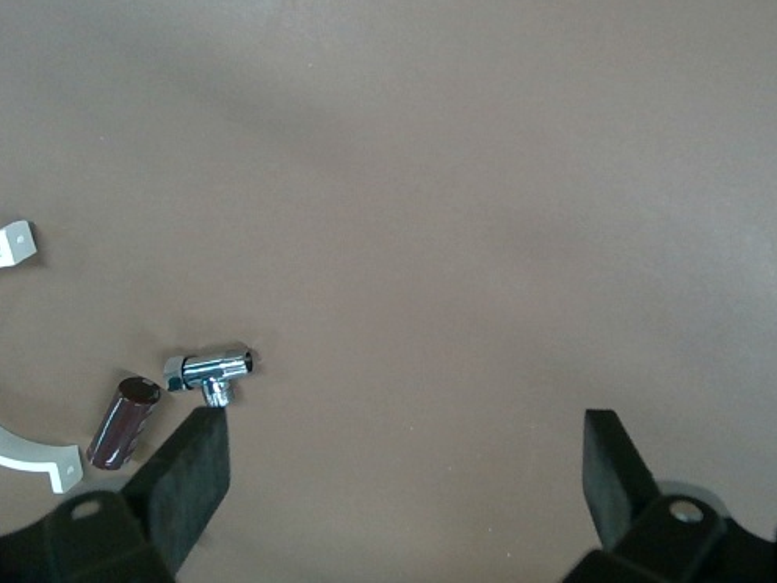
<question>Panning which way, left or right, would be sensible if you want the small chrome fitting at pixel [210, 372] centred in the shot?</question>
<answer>Left.</answer>
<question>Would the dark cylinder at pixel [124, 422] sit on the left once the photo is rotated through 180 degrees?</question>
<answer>No.</answer>
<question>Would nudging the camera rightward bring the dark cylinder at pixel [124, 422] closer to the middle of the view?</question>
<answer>No.</answer>
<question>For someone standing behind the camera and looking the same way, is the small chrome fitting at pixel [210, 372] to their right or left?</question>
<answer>Left.</answer>
